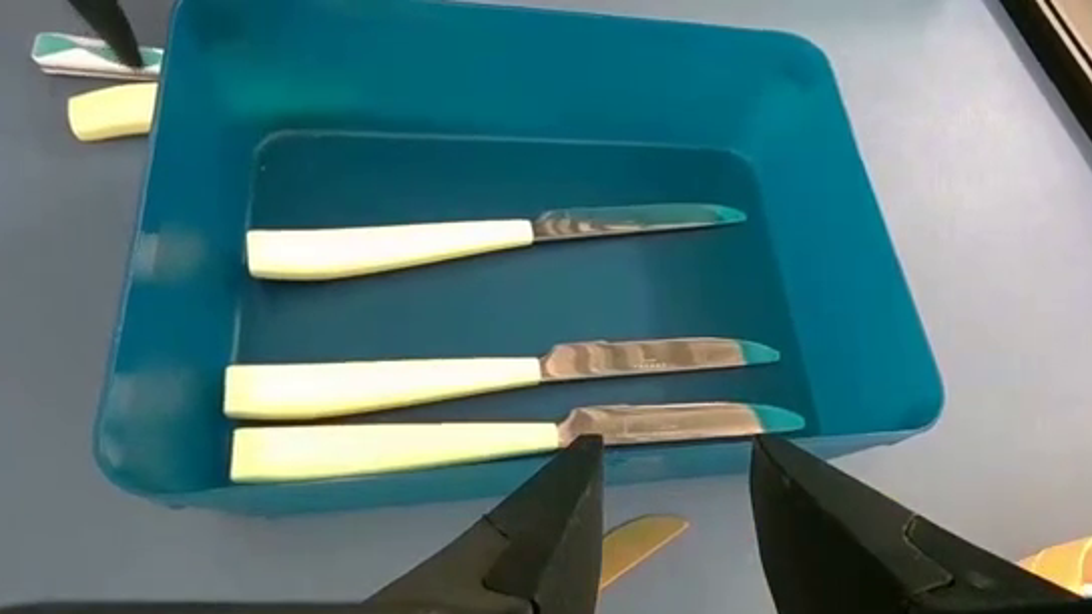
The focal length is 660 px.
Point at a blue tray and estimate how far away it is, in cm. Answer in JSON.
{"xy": [364, 111], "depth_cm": 28.5}
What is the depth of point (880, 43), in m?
0.413
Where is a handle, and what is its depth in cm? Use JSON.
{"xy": [324, 253], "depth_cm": 25.5}
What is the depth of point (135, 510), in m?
0.216
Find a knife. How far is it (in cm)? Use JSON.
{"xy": [338, 450], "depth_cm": 22.6}
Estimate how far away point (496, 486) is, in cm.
23.1
